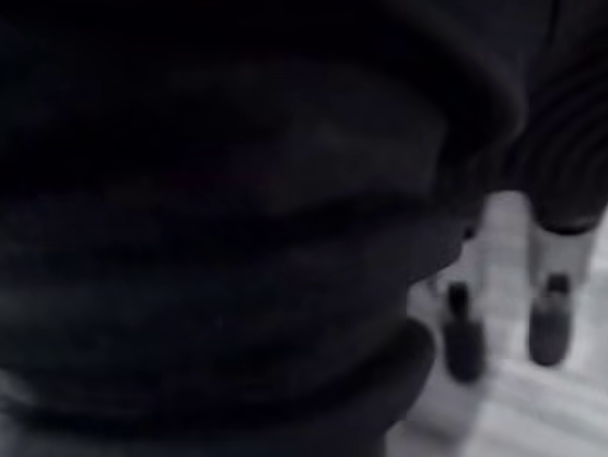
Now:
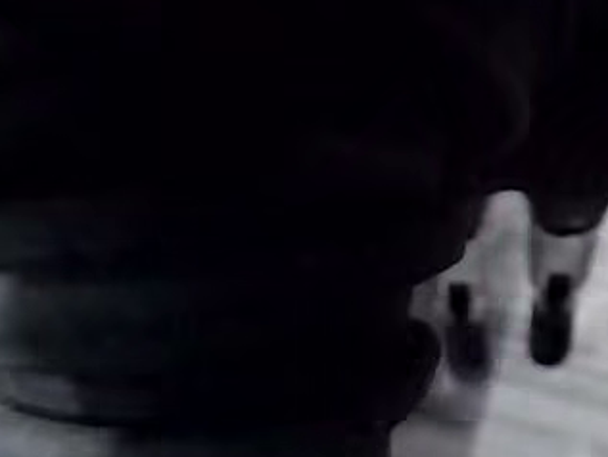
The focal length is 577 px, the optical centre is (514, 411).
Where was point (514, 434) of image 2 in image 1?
[501, 456]
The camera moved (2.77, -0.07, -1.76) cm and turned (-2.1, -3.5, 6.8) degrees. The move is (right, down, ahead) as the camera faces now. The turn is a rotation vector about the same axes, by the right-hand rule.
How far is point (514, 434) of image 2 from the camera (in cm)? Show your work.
In image 1: (501, 456)
Lens distortion: small
Corrected for the turn = (501, 456) rotated by (2.1, 3.5, -6.8) degrees = (540, 434)
Parallax in x = 540 - 514 = 26 px
Pixels from centre = 540 - 514 = 26 px
Depth = (focal length * move right - pixels from centre * move ahead) / parallax = (577 * 2.77 - 26 * (-1.76)) / 26 = (1598.29 - (-45.76)) / 26 = 1644.05 / 26 = 63.2 cm
